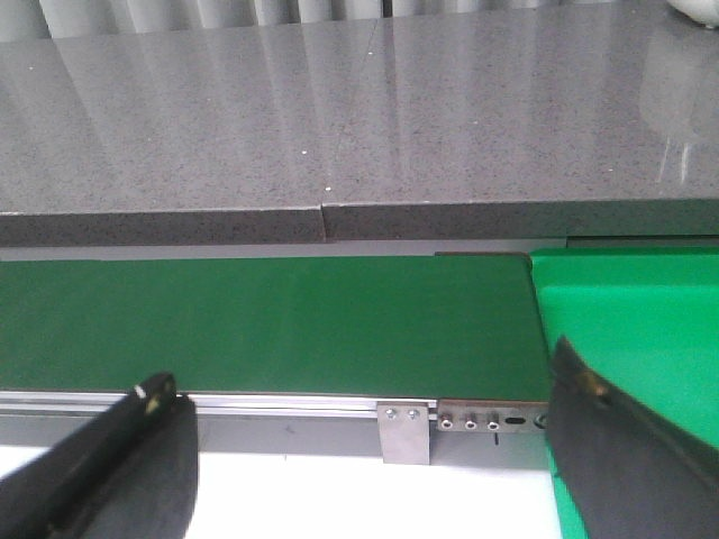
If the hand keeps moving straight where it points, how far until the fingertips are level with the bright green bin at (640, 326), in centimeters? approximately 33.3 cm
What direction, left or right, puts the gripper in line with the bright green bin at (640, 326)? right
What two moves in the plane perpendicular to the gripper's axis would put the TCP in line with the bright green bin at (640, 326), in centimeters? right 24.0 cm, down 15.4 cm
